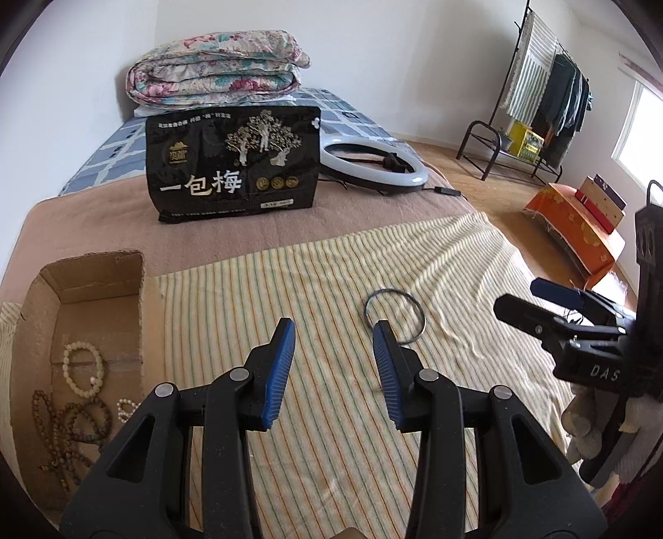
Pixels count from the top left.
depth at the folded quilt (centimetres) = 68.9
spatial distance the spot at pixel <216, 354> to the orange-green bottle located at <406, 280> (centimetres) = Not visible.
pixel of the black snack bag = <233, 164>
